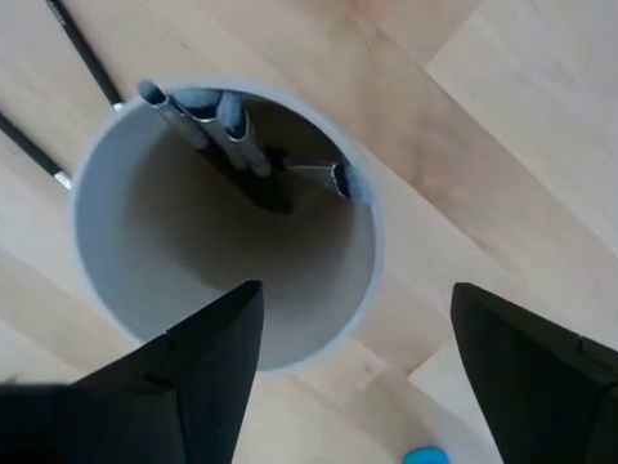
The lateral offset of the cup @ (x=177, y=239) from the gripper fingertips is 0.063 m left.
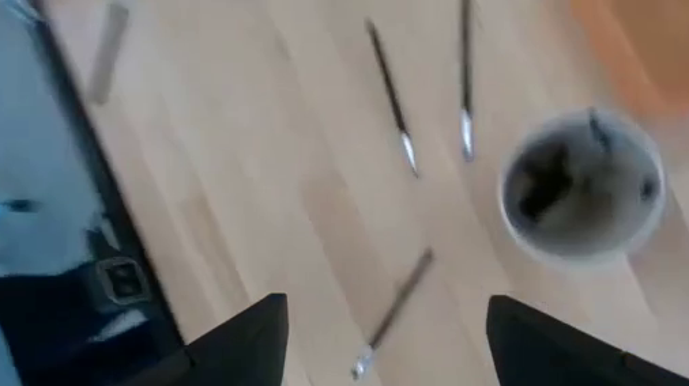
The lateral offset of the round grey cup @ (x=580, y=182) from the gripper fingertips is 0.142 m right.
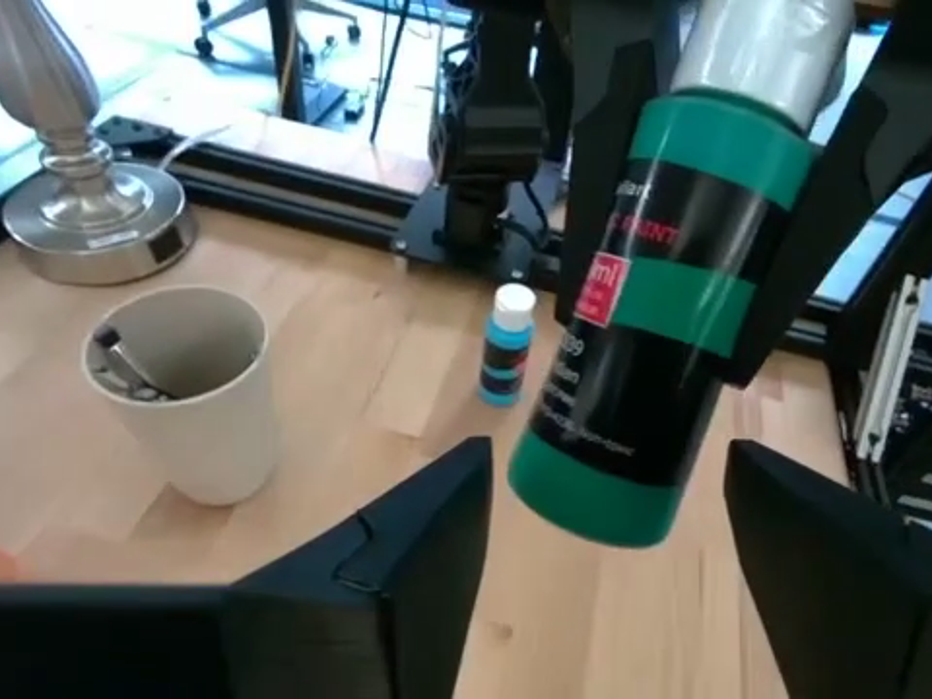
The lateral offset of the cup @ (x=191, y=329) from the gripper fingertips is 0.213 m left.
